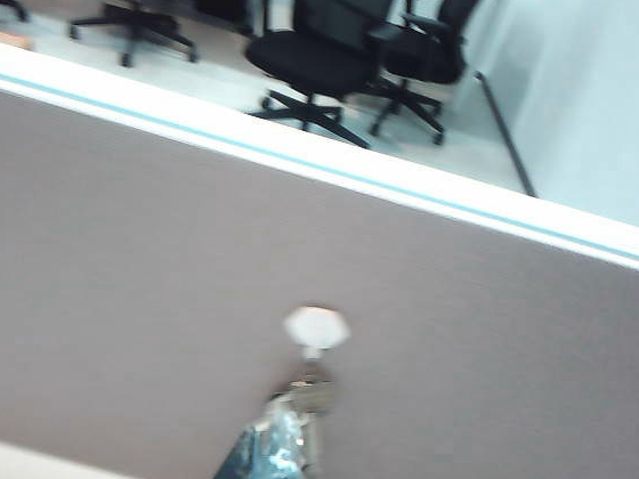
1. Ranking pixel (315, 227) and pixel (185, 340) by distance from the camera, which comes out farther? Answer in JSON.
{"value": "pixel (185, 340)"}
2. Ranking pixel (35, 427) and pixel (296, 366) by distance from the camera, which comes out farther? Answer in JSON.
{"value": "pixel (35, 427)"}
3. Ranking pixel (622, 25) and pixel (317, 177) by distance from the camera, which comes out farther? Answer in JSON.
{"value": "pixel (622, 25)"}
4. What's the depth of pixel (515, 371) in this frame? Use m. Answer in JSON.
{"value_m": 0.288}
